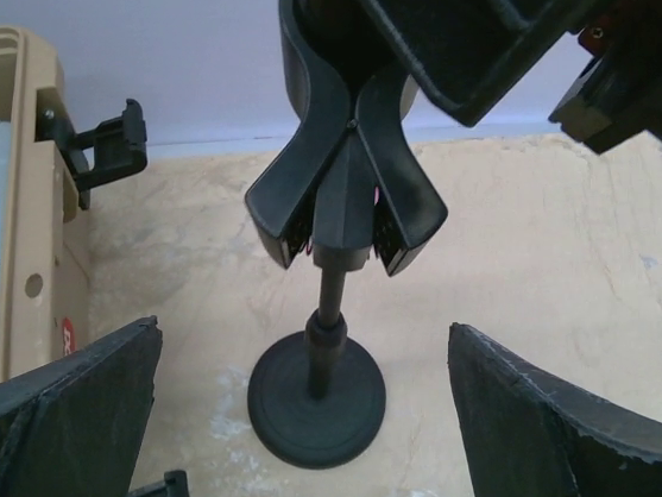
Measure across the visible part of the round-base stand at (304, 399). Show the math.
True size ≈ 10.6 cm
Edge pixels: (249, 392), (384, 411)
Size in pixels = sqrt((384 - 249)^2 + (411 - 392)^2) = 136 px
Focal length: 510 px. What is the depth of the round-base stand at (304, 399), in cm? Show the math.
Distance = focal length * true size / size in pixels = 510 * 10.6 / 136 = 39.8 cm
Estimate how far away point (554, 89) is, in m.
0.583
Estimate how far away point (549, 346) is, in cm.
44.9
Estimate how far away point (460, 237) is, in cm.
50.6
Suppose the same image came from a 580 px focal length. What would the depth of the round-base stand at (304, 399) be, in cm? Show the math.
Distance = focal length * true size / size in pixels = 580 * 10.6 / 136 = 45.2 cm
